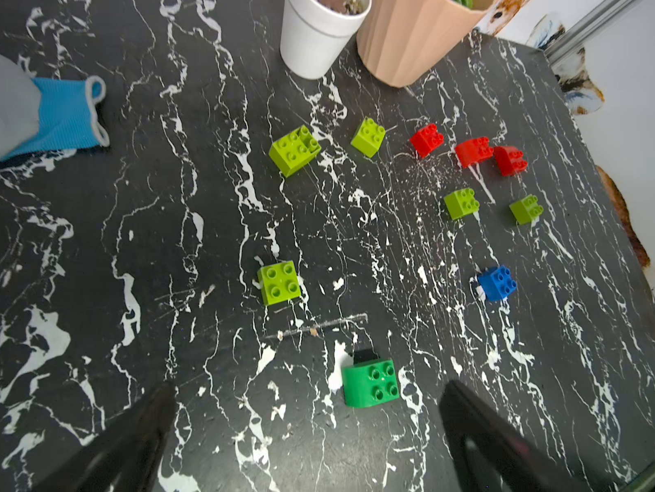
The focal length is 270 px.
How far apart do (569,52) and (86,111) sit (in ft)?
3.120

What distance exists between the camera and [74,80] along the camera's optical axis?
23.5cm

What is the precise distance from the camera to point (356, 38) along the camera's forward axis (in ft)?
1.287

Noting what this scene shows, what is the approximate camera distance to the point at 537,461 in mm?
68

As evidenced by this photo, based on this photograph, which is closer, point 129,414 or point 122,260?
point 129,414

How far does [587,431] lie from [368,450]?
12.77 inches

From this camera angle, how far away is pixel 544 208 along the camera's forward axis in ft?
1.580

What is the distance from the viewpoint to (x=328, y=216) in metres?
0.307

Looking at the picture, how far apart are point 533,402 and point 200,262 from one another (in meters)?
0.417

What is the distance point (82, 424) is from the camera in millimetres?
181

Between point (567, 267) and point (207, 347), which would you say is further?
point (567, 267)

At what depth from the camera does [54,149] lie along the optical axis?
8.29 inches

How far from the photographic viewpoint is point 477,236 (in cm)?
39.7

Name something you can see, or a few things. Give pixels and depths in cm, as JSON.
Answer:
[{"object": "dark green brick", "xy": [371, 383], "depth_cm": 25.4}]

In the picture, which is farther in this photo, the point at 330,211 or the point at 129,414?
the point at 330,211

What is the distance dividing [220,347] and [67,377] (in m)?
0.104

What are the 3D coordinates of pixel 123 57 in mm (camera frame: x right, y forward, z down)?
(-205, 259, -177)

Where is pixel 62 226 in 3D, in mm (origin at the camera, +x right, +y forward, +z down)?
(-211, 204, -15)
